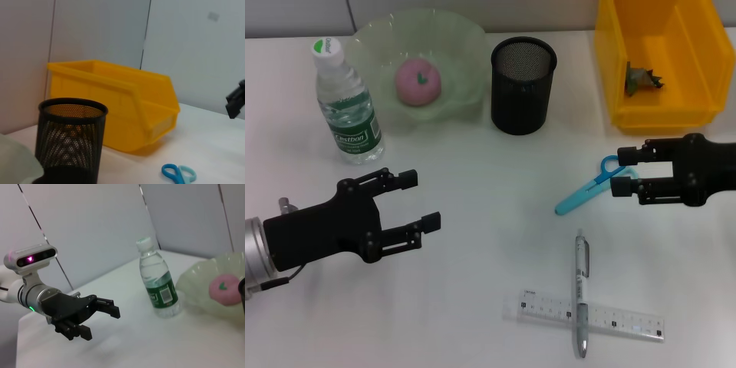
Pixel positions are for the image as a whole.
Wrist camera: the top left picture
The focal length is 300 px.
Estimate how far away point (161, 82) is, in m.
0.596
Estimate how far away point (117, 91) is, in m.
0.490
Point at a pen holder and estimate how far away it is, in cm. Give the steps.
Position in the image: (69, 142)
Endpoints: (36, 139), (102, 145)
Span in pixels = √((102 - 36)² + (145 - 139)²) = 66 px
True span ≈ 7.7 cm
Depth = focal length · true span / span in pixels = 300 · 7.7 / 66 = 35.0 cm
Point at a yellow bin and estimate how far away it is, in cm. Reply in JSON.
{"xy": [124, 105], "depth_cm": 48.7}
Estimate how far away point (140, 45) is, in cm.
92.8
